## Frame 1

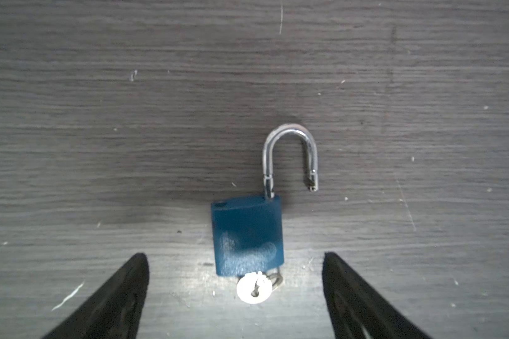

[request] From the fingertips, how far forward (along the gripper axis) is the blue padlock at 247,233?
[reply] 1.5 centimetres.
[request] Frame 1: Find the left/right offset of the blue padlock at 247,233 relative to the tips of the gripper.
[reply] 0.9 centimetres right.
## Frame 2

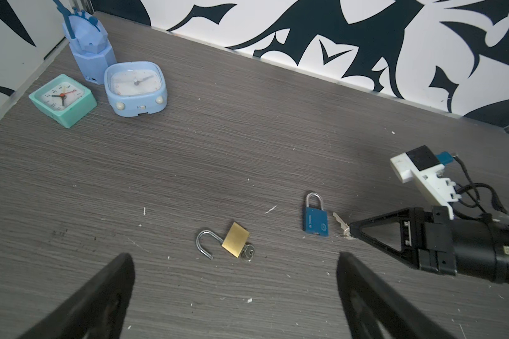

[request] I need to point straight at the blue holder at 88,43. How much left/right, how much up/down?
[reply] 21.5 centimetres left, 7.8 centimetres up.
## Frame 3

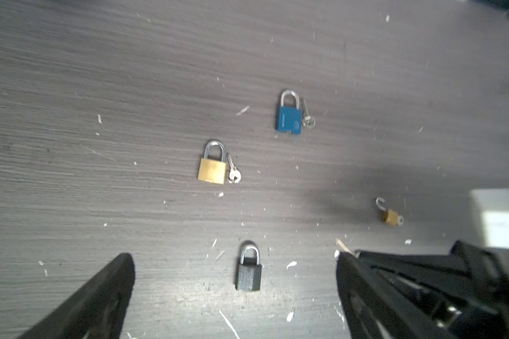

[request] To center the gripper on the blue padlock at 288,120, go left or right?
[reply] Right.
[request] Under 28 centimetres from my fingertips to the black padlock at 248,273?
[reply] Yes.
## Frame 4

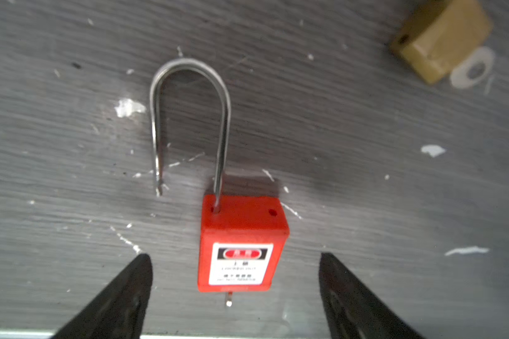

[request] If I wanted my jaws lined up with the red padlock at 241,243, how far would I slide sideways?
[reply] 0.5 centimetres right.
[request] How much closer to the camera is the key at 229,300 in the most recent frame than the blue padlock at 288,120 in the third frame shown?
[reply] 15.9 centimetres.
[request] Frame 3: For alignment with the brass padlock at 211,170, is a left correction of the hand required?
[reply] Yes.
